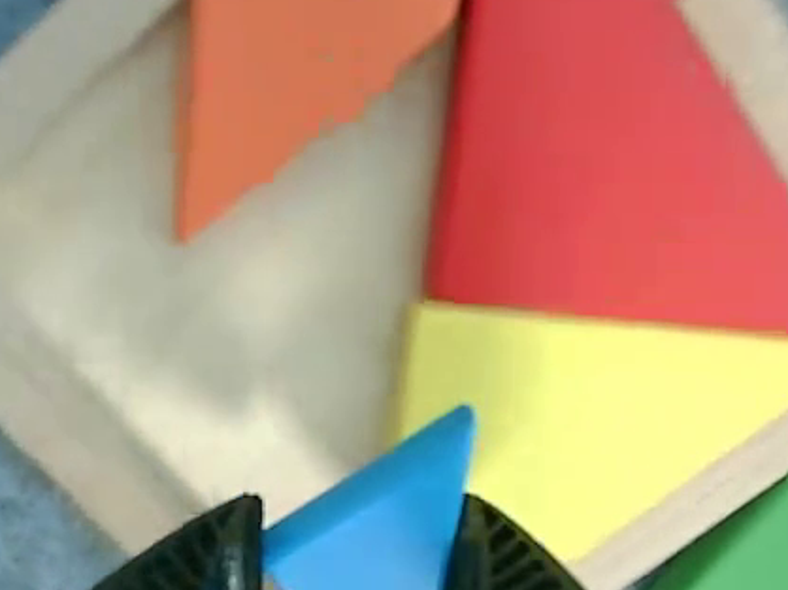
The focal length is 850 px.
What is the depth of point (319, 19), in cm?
11.2
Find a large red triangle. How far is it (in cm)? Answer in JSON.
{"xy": [607, 138], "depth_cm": 11.7}
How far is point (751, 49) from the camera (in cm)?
11.5
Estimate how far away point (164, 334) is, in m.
0.13
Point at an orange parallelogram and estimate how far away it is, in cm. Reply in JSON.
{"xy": [304, 44], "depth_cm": 11.2}
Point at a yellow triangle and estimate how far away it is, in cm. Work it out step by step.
Pixel: (587, 421)
Edges: (614, 536), (635, 322)
Size in the image = √((635 − 614)² + (536 − 322)²) = 215 px
True size ≈ 3.5 cm
Distance from the camera = focal length × true size / size in the image = 850 × 3.5 / 215 = 13.8 cm
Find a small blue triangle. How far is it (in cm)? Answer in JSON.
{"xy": [376, 543], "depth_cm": 11.1}
